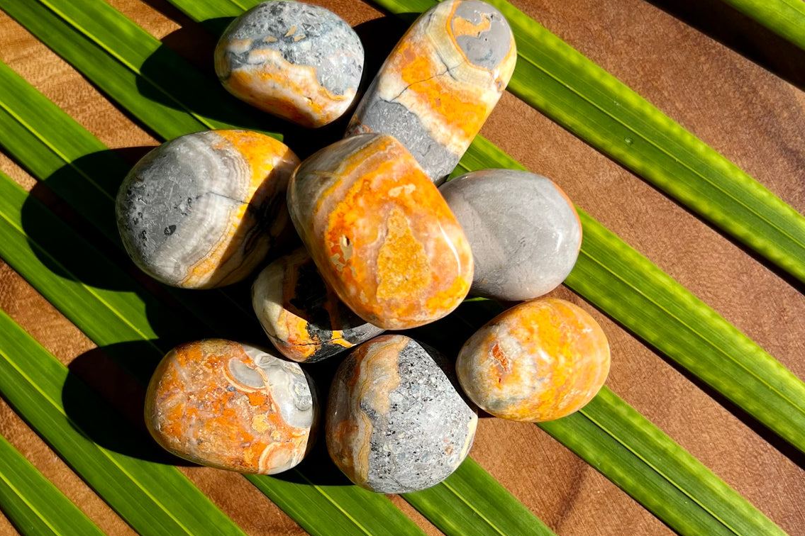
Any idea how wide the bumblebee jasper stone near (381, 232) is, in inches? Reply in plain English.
To grasp the bumblebee jasper stone near (381, 232), the gripper must open about 0.8 inches.
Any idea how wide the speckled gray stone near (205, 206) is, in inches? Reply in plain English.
To grasp the speckled gray stone near (205, 206), the gripper must open about 1.0 inches.
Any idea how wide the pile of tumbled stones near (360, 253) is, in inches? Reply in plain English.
To grasp the pile of tumbled stones near (360, 253), the gripper must open about 2.7 inches.
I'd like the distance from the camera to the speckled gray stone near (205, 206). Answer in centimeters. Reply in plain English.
In this image, the depth of the speckled gray stone near (205, 206) is roughly 15.9 centimeters.
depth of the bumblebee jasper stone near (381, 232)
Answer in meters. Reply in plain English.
In camera coordinates, the bumblebee jasper stone near (381, 232) has a depth of 0.151 meters.
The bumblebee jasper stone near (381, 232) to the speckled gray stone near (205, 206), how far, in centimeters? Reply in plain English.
The segment joining the bumblebee jasper stone near (381, 232) and the speckled gray stone near (205, 206) has a length of 2.8 centimeters.
